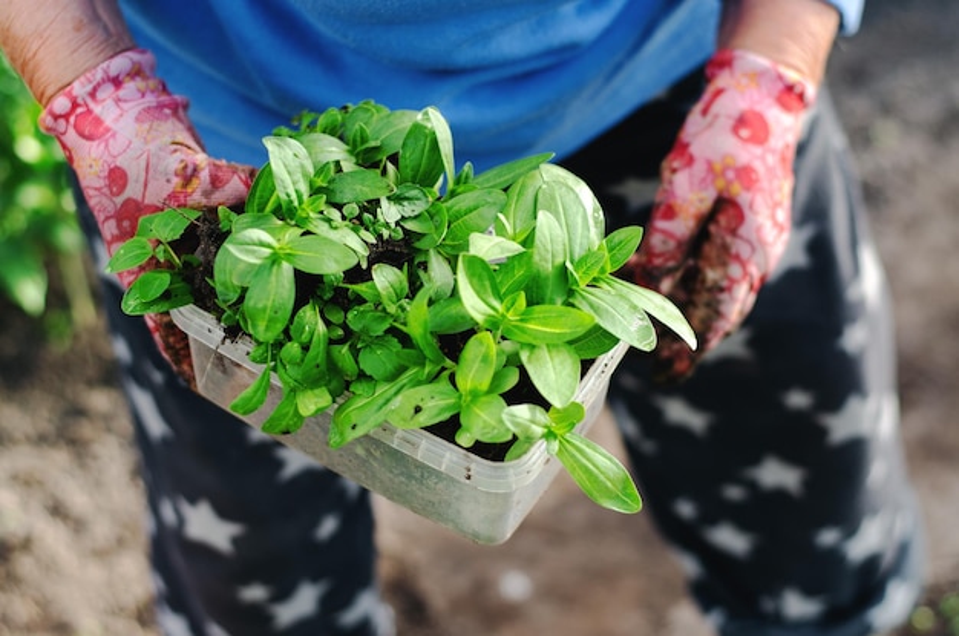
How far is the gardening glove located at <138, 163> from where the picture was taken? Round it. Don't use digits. ninety-two centimetres
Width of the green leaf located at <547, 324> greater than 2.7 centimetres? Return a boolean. false
